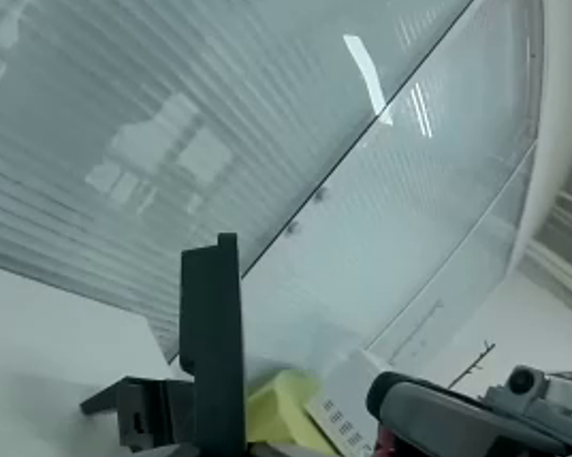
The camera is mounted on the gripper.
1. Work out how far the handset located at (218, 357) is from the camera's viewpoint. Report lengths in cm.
9.7 cm.
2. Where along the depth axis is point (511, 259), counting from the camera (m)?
Point (511, 259) sits about 2.887 m away.
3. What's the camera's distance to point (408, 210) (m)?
Depth: 1.035 m.
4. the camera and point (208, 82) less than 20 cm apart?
No
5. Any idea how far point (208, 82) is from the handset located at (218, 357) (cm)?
approx 46.8 cm
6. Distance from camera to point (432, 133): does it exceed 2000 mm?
No
